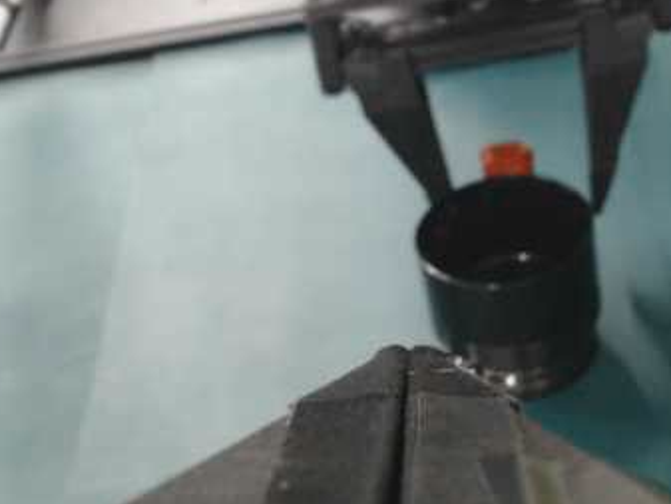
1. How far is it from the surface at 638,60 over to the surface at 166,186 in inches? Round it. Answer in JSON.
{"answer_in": 13}
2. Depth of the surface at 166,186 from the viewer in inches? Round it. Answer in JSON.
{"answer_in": 28}
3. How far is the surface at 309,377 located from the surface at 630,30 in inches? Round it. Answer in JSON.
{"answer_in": 8}
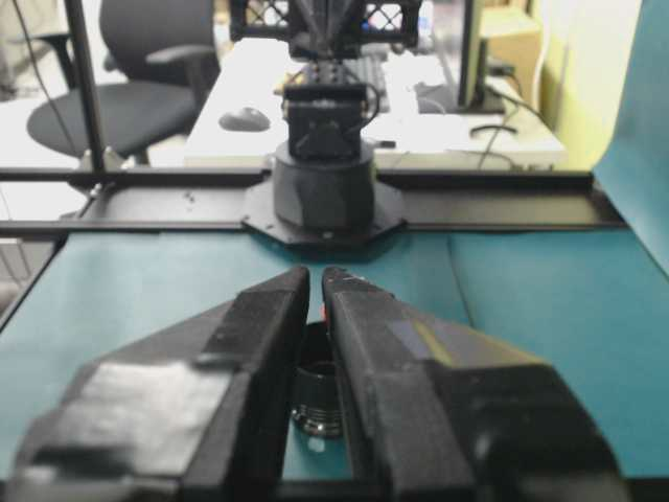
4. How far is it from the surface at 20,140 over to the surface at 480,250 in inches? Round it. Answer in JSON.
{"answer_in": 75}
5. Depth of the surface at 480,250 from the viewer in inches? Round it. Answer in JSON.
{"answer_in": 32}
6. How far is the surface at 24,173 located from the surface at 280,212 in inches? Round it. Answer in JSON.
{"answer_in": 19}
